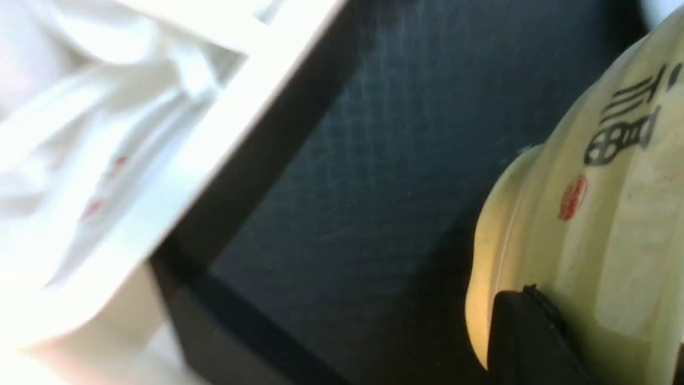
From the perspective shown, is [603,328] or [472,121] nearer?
[603,328]

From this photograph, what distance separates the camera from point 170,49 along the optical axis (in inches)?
8.81

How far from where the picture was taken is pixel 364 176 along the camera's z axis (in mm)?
286

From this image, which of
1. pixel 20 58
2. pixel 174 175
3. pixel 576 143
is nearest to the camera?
pixel 576 143

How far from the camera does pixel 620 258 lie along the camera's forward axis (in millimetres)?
89

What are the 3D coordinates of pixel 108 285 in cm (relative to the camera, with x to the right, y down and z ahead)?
(-7.8, 3.1, 17.6)

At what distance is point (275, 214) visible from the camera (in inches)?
10.85

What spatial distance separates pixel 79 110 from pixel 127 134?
0.068 ft

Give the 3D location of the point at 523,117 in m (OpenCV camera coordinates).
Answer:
(0.101, -0.042, 0.293)

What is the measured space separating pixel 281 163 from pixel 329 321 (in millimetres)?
87

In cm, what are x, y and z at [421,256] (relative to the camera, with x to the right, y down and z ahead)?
(4.3, 3.4, 28.1)

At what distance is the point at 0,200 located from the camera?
20.0 cm

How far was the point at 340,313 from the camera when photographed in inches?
10.72

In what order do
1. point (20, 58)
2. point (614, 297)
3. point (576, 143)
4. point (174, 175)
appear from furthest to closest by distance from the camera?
point (20, 58) > point (174, 175) > point (576, 143) > point (614, 297)

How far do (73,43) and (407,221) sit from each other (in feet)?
0.58

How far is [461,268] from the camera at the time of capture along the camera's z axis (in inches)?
11.00

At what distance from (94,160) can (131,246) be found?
0.05m

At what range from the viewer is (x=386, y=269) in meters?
0.28

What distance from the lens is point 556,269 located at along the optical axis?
108mm

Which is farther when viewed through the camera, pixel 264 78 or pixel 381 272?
pixel 381 272

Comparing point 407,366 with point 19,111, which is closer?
point 19,111

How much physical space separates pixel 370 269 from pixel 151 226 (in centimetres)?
13.1
